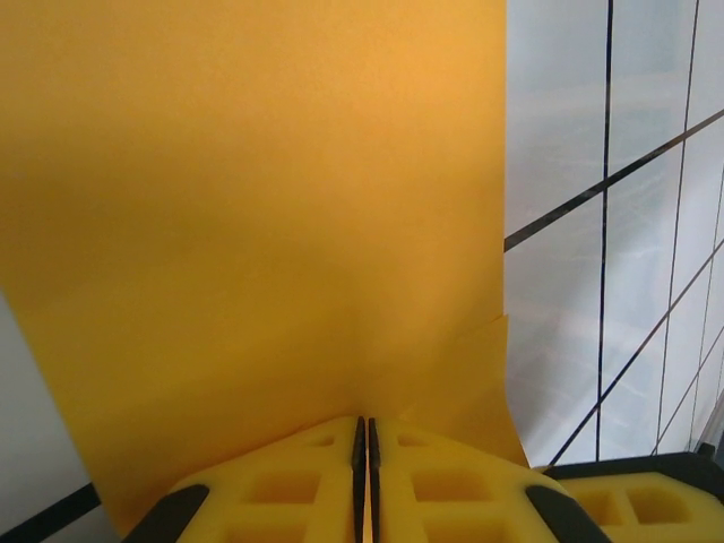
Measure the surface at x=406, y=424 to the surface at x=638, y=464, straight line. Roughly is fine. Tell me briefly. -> Close to 0.06 metres.
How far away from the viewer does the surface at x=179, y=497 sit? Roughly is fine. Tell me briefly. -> Close to 0.06 metres.
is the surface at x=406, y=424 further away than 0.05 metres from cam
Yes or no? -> yes
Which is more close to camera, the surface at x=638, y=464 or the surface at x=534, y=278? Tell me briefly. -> The surface at x=638, y=464, I think.
